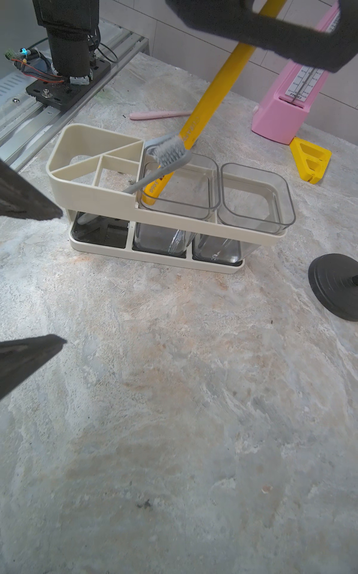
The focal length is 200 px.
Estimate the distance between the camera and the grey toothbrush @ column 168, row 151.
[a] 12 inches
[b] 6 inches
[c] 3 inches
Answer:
[b] 6 inches
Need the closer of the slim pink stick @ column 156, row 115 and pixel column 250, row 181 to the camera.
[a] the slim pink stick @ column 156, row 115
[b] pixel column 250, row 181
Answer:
[b] pixel column 250, row 181
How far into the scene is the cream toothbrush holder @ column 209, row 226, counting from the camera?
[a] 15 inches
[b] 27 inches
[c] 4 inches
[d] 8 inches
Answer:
[d] 8 inches
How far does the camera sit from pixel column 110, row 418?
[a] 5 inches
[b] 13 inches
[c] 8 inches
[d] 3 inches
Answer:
[c] 8 inches
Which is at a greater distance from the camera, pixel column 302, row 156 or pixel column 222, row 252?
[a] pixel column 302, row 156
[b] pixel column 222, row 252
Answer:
[a] pixel column 302, row 156
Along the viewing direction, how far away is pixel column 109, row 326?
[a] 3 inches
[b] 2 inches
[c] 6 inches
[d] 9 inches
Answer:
[d] 9 inches
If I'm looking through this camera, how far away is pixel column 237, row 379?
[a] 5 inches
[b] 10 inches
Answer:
[b] 10 inches
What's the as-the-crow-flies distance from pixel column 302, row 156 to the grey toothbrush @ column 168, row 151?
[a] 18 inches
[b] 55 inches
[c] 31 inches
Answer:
[a] 18 inches
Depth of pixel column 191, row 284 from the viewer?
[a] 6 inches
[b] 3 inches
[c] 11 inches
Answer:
[c] 11 inches
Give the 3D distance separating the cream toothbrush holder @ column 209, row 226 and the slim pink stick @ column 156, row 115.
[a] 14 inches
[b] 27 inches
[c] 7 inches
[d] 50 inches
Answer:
[a] 14 inches
